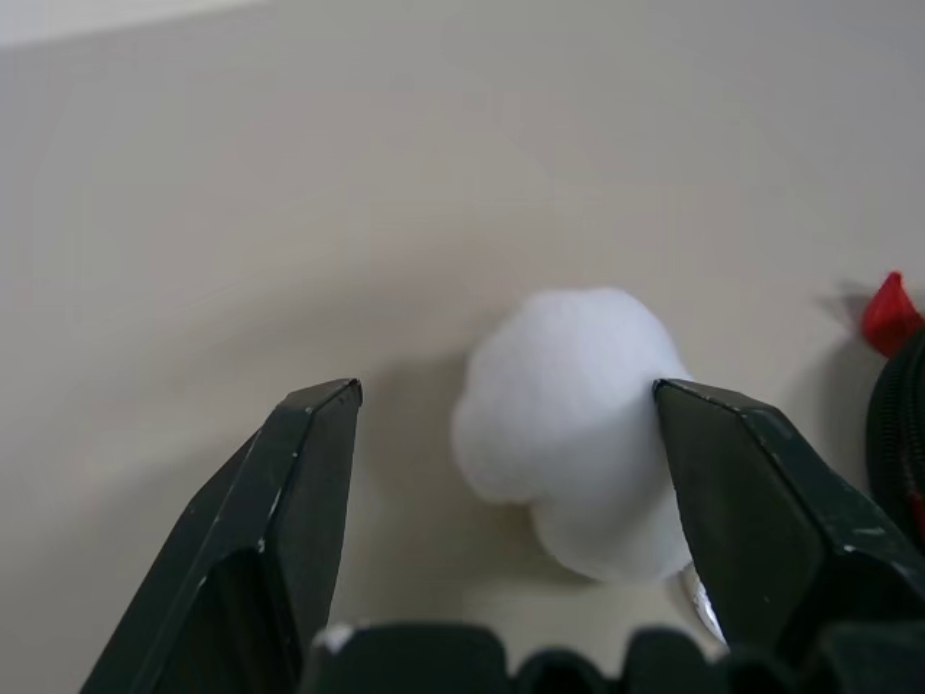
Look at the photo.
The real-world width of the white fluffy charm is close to 3.7 cm.
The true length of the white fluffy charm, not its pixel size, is 5.2 cm.
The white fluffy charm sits 9.6 cm from the camera.
